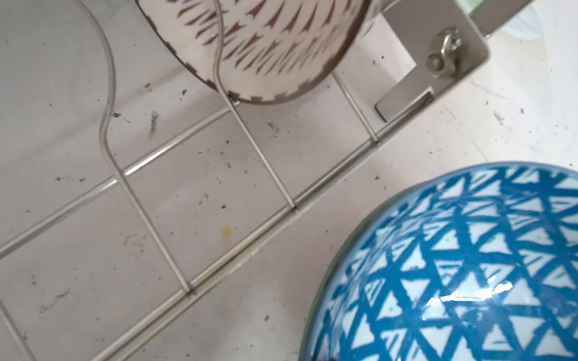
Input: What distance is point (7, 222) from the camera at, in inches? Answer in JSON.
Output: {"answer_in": 5.5}
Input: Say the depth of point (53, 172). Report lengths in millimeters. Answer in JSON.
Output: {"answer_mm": 146}
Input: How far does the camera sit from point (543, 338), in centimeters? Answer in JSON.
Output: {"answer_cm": 12.0}
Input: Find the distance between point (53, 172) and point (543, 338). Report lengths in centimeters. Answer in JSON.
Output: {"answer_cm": 18.0}
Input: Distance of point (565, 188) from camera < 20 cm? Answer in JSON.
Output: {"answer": true}
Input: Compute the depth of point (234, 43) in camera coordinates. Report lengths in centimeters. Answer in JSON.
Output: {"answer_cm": 13.1}
